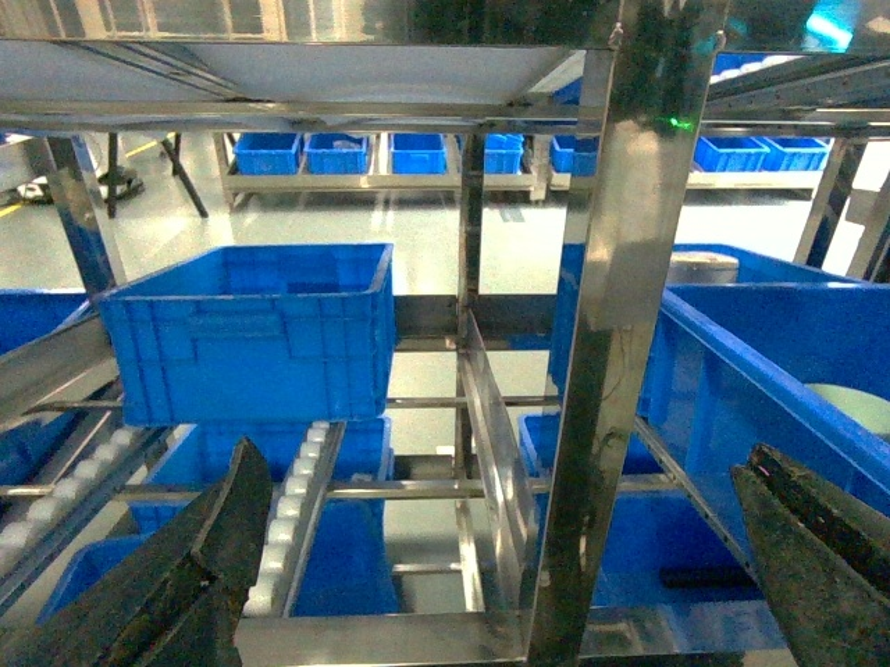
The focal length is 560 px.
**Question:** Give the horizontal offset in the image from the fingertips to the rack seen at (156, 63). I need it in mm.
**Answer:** Left 155 millimeters

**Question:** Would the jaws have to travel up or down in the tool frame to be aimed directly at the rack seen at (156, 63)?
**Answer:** Up

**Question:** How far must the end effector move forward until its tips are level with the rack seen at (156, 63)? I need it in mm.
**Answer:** 227 millimeters

